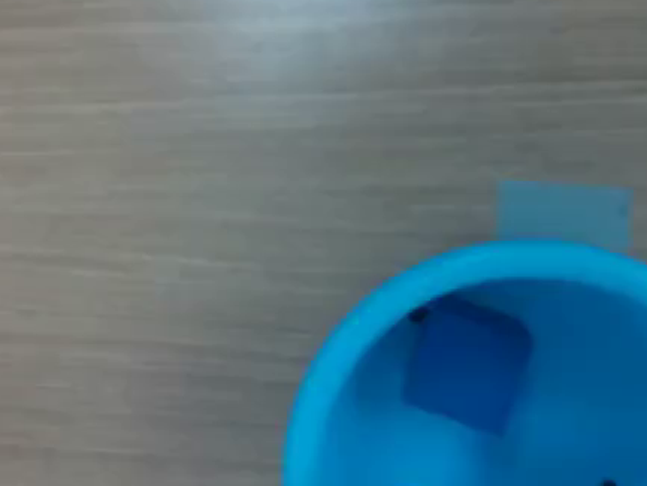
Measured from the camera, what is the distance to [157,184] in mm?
260

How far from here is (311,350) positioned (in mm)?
259

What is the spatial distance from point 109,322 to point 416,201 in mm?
96

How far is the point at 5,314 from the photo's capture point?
0.271 m

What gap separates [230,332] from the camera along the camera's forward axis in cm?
26.2

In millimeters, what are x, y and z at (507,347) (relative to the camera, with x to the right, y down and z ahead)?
(46, 26, 227)

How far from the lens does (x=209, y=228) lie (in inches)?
10.21

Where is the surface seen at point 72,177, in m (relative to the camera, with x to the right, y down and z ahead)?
(-0.072, -0.019, 0.263)

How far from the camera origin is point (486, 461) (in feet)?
0.825

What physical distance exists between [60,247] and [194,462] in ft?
0.243

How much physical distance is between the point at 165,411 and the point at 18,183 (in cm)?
7.9

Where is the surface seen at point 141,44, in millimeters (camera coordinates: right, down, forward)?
(-51, -56, 255)

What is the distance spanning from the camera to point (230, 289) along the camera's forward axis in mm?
261

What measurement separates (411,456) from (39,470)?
112 mm

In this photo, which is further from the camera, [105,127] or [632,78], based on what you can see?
[105,127]

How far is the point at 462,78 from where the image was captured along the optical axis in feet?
0.802

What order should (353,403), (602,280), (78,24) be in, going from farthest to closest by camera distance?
(78,24) > (353,403) > (602,280)

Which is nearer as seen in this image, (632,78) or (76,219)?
(632,78)

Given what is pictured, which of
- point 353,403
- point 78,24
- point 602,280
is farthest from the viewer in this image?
point 78,24

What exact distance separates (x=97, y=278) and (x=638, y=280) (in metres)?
0.156

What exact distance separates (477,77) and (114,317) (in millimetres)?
124

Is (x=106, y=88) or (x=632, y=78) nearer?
(x=632, y=78)

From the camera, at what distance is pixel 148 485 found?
27.2cm
